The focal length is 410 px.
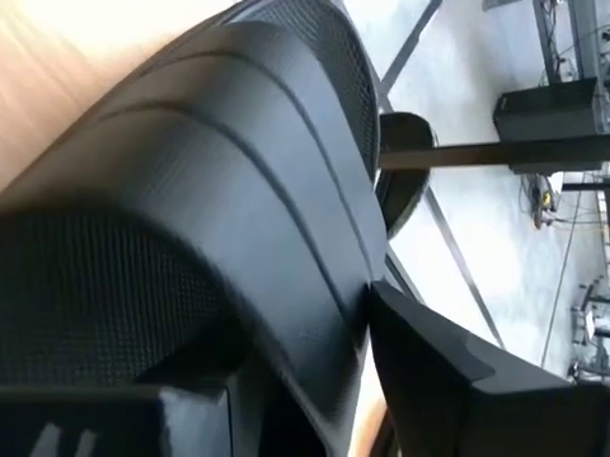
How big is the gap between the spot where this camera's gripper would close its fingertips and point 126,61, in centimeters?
12.2

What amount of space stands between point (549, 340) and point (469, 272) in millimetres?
2087

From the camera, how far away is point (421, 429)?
0.08m

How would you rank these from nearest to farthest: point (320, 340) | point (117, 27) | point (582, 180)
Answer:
point (320, 340) → point (117, 27) → point (582, 180)

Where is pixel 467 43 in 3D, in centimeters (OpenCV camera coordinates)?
(103.6, -118.8, 268.3)

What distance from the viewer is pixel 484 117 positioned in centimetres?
296.8

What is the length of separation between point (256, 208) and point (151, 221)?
0.070 feet

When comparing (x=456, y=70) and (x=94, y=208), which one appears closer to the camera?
(x=94, y=208)

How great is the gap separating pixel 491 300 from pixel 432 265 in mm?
1056

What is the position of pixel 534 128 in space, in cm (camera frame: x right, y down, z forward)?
(152.5, -66.5, 280.5)

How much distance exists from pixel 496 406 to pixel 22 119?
152mm

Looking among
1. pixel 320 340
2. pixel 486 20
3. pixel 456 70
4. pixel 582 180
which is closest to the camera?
pixel 320 340

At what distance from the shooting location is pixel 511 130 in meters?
2.91

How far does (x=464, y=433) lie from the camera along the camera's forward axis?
62 mm

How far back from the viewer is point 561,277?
4250 mm

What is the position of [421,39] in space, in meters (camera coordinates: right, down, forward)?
(0.616, -1.006, 2.219)

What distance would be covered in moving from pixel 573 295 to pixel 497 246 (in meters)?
1.78

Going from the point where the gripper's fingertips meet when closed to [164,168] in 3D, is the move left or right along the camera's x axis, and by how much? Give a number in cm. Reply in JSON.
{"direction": "left", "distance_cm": 3.3}

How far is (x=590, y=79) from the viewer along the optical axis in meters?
2.73

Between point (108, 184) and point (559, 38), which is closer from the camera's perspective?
point (108, 184)

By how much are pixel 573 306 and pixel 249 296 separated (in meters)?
5.13

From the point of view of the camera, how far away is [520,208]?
3540 mm

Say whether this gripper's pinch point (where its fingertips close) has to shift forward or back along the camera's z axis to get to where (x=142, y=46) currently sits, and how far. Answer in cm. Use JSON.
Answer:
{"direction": "forward", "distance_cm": 5.2}

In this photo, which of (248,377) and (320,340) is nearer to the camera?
(248,377)

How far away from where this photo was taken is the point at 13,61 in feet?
0.42

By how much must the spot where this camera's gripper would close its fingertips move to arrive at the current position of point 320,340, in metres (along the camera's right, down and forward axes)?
(-0.002, 0.006, -0.018)

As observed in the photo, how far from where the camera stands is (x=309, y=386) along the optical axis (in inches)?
3.45
